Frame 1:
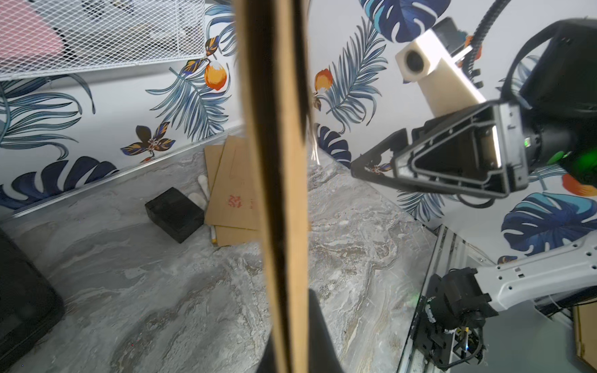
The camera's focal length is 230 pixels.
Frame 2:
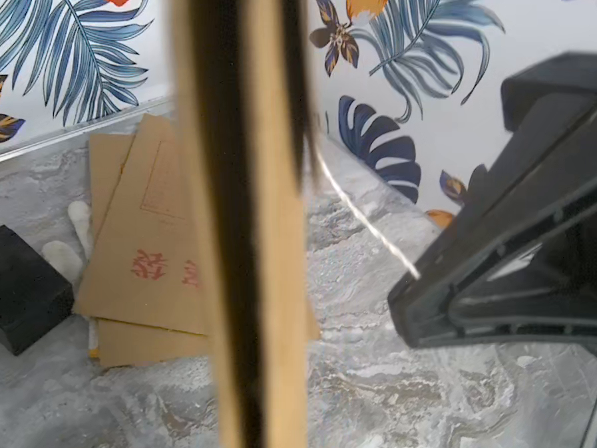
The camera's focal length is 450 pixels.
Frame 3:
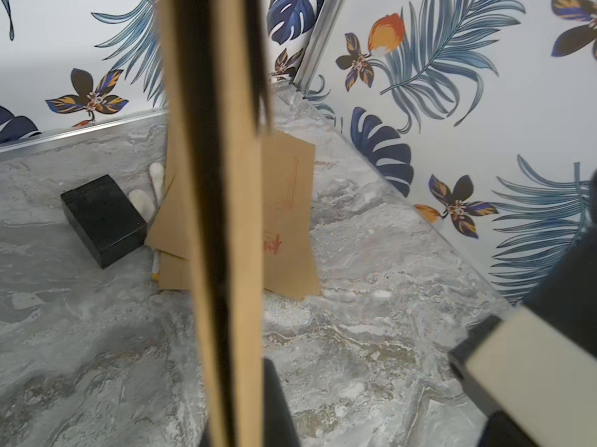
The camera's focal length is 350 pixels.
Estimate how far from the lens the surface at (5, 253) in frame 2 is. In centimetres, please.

approx. 42.6 cm

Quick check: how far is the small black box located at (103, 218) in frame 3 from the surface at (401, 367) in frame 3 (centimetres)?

approx. 45.1 cm

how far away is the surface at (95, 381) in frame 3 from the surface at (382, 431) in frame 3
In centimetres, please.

approx. 34.6 cm

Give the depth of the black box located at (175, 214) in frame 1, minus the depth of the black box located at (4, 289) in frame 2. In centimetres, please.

8.9 cm

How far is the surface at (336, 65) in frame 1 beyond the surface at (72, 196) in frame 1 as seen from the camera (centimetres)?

approx. 25.7 cm

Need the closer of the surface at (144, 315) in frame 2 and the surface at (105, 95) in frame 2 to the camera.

the surface at (144, 315) in frame 2

